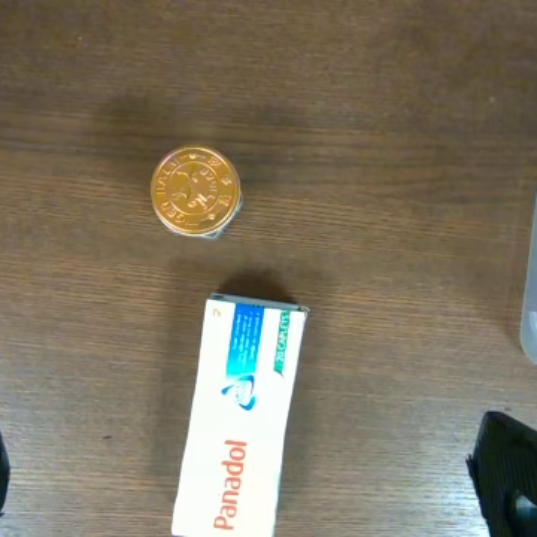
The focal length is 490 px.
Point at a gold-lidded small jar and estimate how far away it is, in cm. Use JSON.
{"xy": [194, 184], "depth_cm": 21.3}
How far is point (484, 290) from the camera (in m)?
0.269
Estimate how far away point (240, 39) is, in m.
0.264
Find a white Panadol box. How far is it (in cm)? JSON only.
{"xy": [228, 491], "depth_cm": 23.1}
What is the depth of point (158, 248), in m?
0.263
